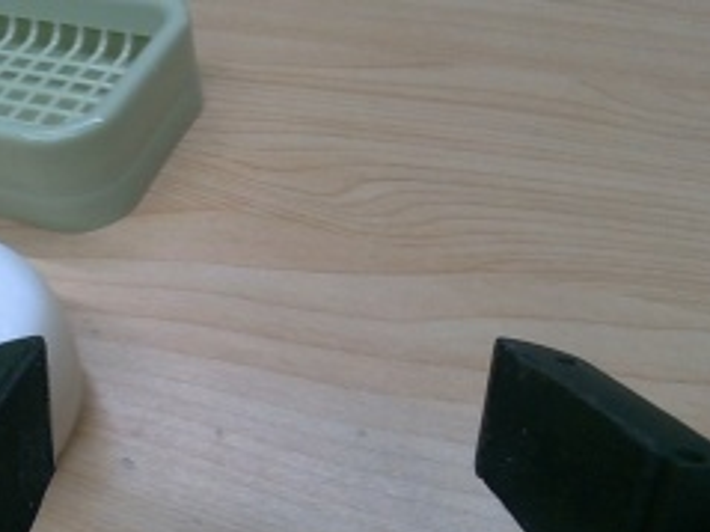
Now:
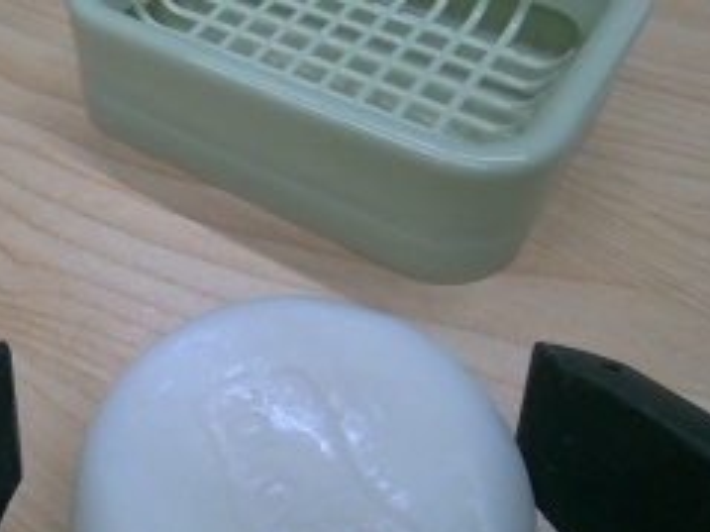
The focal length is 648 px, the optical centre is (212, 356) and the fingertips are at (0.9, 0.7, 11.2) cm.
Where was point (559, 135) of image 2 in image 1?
[111, 107]
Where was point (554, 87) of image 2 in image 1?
[120, 81]
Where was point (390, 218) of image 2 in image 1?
[25, 189]
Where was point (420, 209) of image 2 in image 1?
[36, 177]
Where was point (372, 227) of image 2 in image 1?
[20, 199]
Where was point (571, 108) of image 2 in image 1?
[123, 89]
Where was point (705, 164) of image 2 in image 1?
[273, 123]
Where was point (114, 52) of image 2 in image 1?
out of view
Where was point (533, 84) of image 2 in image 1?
[113, 83]
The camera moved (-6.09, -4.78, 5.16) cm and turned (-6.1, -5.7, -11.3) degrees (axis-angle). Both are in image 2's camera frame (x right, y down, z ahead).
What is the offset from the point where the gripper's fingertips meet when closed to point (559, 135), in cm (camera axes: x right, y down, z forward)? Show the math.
Same point in image 1: (111, 107)
Lens distortion: small
Without the rotation = (111, 107) rotated by (6.1, 5.7, 11.3) degrees = (232, 17)
Parallax in x = 232 − 559 = -327 px
Pixels from centre = 232 − 212 = 20 px
Depth = (focal length × move right − pixels from centre × move ahead) ÷ parallax = (648 × (-6.09) − 20 × 5.16) ÷ (-327) = (-3946.32 − 103.2) ÷ (-327) = -4049.52 ÷ (-327) = 12.4 cm
Right of the camera = (x − centre x) × depth ÷ focal length = (559 − 212) × 12.4 ÷ 648 = 6.6 cm
Down from the camera = (y − centre y) × depth ÷ focal length = (135 − 356) × 12.4 ÷ 648 = -4.2 cm
Offset = (right, down, depth) − fingertips = (6.6, -4.2, 12.4) − (0.9, 0.7, 11.2) = (5.7, -4.9, 1.2) cm
Between the fingers? no
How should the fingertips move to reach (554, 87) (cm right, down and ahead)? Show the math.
Same point in image 1: (120, 81)
Lens distortion: small
Without the rotation = (120, 81) rotated by (6.1, 5.7, 11.3) degrees = (247, -10)
Parallax in x = 247 − 554 = -307 px
Pixels from centre = 247 − 212 = 35 px
Depth = (focal length × move right − pixels from centre × move ahead) ÷ parallax = (648 × (-6.09) − 35 × 5.16) ÷ (-307) = (-3946.32 − 180.6) ÷ (-307) = -4126.92 ÷ (-307) = 13.4 cm
Right of the camera = (x − centre x) × depth ÷ focal length = (554 − 212) × 13.4 ÷ 648 = 7.1 cm
Down from the camera = (y − centre y) × depth ÷ focal length = (87 − 356) × 13.4 ÷ 648 = -5.6 cm
Offset = (right, down, depth) − fingertips = (7.1, -5.6, 13.4) − (0.9, 0.7, 11.2) = (6.2, -6.3, 2.2) cm
Between the fingers? no
